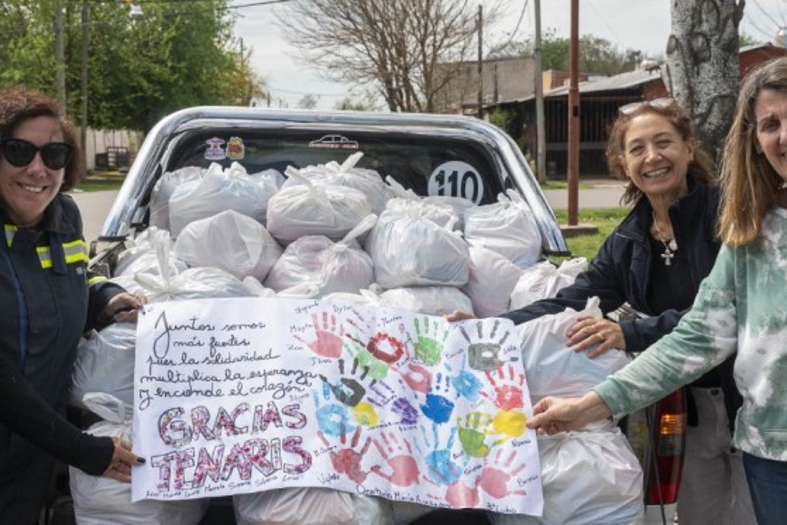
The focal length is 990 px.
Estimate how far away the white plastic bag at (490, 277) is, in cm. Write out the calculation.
Endpoints: (480, 245), (480, 317)
Physical size ≈ 28.2 cm
Size in pixels = 317 − 245 = 72 px
Depth = focal length × physical size ÷ size in pixels = 990 × 28.2 ÷ 72 = 387.8 cm
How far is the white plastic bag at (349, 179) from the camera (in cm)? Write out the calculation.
Endpoints: (304, 167), (382, 210)
Physical size ≈ 41.1 cm
Size in pixels = √((382 − 304)² + (210 − 167)²) = 89 px
Depth = focal length × physical size ÷ size in pixels = 990 × 41.1 ÷ 89 = 457.2 cm
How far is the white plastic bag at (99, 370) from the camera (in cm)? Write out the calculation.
Endpoints: (130, 322), (130, 407)
Physical size ≈ 24.4 cm
Size in pixels = 407 − 322 = 85 px
Depth = focal length × physical size ÷ size in pixels = 990 × 24.4 ÷ 85 = 284.2 cm
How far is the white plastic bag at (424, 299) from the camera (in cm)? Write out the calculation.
Endpoints: (379, 301), (471, 302)
Physical size ≈ 33.3 cm
Size in pixels = √((471 − 379)² + (302 − 301)²) = 92 px
Depth = focal length × physical size ÷ size in pixels = 990 × 33.3 ÷ 92 = 358.3 cm
